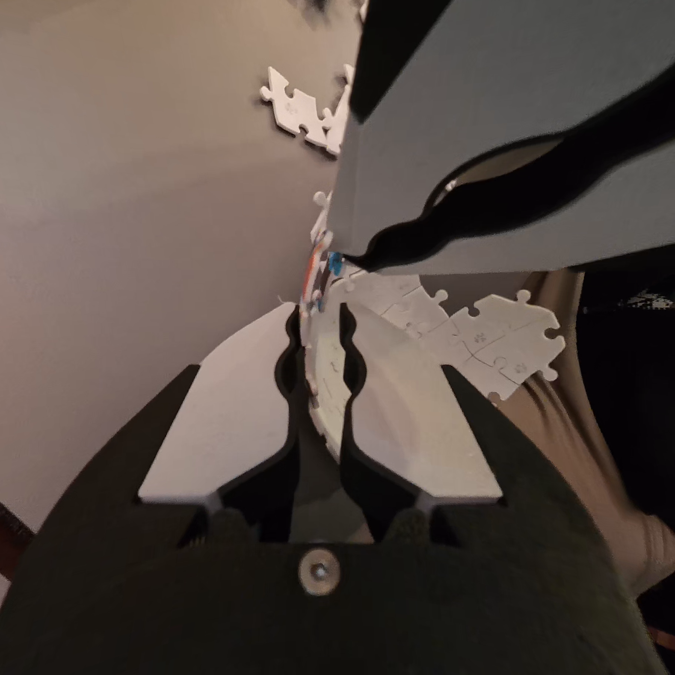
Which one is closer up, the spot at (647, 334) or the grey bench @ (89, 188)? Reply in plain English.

Looks like the grey bench @ (89, 188).

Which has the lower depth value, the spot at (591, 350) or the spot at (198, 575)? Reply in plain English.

The spot at (198, 575), I think.

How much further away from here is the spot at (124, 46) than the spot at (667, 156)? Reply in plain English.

Close to 8.0 centimeters.

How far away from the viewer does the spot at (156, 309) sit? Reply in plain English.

The depth is 12.7 centimeters.

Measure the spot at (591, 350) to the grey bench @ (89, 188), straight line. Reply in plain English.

39.4 centimeters or so.

